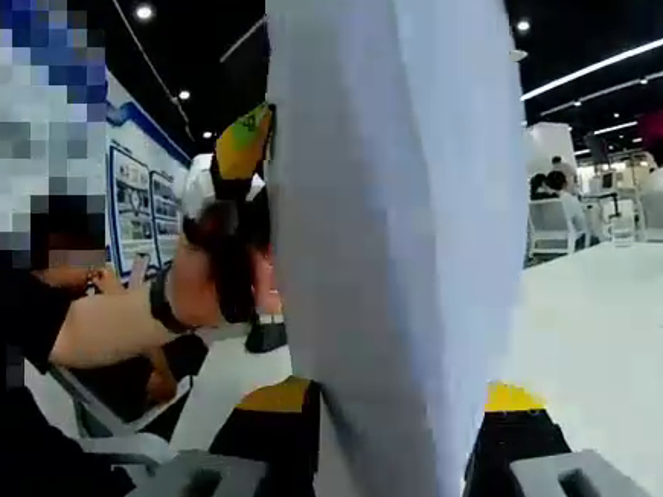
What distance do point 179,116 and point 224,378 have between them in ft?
14.434

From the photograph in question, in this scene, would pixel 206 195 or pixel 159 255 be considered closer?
pixel 206 195

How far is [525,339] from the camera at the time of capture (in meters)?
0.350

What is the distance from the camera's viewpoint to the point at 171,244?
12.115 feet

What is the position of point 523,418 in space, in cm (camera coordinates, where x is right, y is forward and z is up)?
(5.1, 6.9, -4.9)

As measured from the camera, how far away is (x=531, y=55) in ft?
9.016

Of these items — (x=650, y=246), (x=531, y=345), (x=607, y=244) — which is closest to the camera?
(x=531, y=345)

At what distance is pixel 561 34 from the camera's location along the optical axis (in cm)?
221.0

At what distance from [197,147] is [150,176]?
1997 mm

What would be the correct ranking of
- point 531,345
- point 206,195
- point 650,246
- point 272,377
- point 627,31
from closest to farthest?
point 206,195 → point 531,345 → point 272,377 → point 650,246 → point 627,31

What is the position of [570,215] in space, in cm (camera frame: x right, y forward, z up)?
(212.5, 229.2, 28.7)

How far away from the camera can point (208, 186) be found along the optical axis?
19.2 cm

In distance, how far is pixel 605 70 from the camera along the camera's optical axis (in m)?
2.684

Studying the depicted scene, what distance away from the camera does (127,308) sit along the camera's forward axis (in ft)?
0.946

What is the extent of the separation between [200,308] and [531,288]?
1.903 feet

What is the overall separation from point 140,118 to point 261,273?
11.696 feet

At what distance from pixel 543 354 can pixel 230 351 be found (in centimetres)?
47.3

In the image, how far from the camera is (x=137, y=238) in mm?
2681

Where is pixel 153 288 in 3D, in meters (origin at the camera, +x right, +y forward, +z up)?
(-0.181, 0.287, -0.041)

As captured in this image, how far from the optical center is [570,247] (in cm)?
222.3

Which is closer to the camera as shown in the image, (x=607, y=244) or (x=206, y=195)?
(x=206, y=195)

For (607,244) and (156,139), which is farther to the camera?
(156,139)

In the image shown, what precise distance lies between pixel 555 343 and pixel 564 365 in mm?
58
